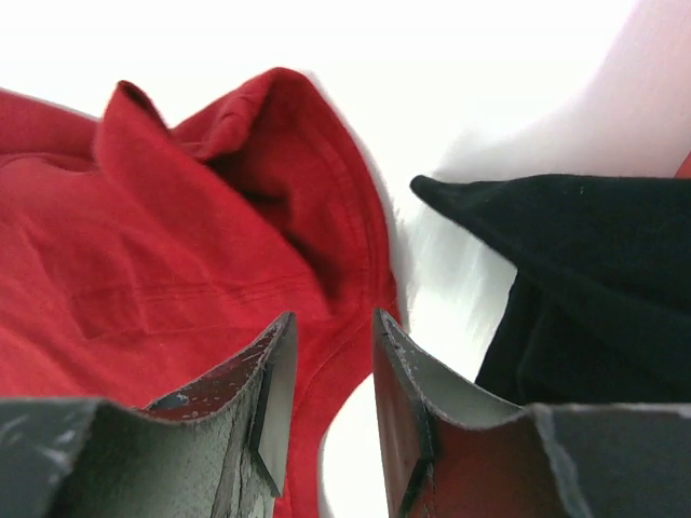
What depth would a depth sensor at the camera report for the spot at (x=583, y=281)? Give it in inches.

Depth: 5.0in.

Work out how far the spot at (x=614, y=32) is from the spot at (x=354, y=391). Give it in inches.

Estimated: 7.2in.

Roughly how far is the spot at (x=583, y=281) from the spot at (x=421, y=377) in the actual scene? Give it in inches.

Approximately 2.8in.

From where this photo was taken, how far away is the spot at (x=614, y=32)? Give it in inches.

Close to 5.7in.

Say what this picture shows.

A two-fingered gripper is positioned above a crumpled red cloth and a black cloth on a white surface.

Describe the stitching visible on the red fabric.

A line of stitching runs alongside the hemmed edge of the red fabric.

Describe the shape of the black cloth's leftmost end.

a narrow, rounded point

